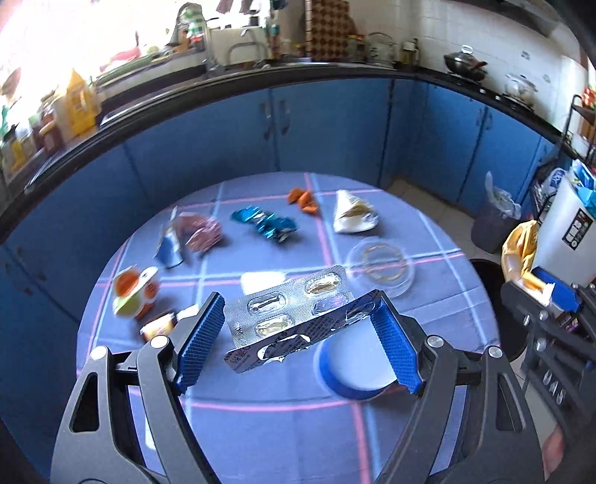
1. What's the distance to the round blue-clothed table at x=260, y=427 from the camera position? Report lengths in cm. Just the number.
15.4
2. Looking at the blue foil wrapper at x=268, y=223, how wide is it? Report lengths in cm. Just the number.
3.2
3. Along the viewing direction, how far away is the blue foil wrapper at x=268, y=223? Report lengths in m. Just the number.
0.301
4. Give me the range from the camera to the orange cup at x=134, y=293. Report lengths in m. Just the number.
0.215
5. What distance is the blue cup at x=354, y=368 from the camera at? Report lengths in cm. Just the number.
15.1
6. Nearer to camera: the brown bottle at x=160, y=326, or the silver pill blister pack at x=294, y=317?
silver pill blister pack
